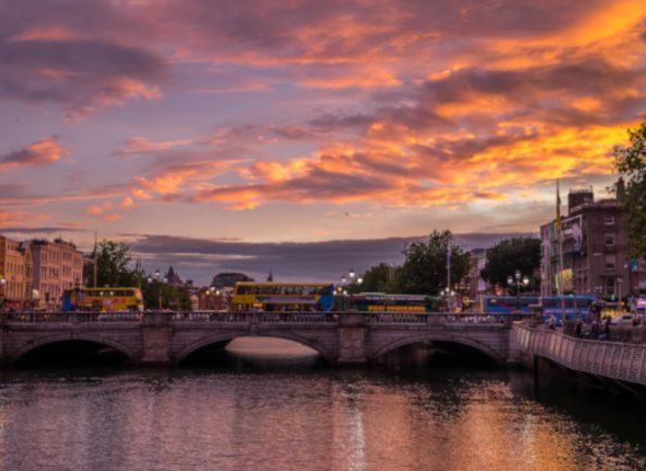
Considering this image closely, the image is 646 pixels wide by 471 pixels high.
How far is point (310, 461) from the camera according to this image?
137ft

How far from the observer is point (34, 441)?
4579 centimetres

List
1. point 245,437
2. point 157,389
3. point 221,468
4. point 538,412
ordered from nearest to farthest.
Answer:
1. point 221,468
2. point 245,437
3. point 538,412
4. point 157,389

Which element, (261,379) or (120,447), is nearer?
(120,447)

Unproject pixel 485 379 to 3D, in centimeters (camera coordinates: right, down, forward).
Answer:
(1392, 1234, 7845)

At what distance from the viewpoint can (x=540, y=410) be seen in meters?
58.4

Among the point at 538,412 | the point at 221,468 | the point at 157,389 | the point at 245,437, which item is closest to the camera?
the point at 221,468

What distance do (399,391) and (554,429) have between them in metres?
19.3

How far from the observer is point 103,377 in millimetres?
77121

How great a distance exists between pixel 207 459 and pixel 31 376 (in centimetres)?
4050

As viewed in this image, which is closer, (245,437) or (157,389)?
(245,437)

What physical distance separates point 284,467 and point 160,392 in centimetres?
2714

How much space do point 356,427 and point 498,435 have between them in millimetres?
7908

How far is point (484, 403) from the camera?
6207 centimetres

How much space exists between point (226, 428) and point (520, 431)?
53.3 feet

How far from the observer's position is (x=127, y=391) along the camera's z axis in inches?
2609

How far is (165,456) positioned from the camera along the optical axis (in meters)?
42.8

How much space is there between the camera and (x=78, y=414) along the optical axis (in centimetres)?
5485

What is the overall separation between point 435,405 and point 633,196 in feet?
63.2

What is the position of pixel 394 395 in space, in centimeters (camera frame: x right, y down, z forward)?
(515, 1152, 6563)

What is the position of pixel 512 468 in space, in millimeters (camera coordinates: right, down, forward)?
(8438, 10341, 40729)

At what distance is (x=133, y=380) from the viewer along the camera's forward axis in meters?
73.6

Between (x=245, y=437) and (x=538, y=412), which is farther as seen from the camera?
(x=538, y=412)
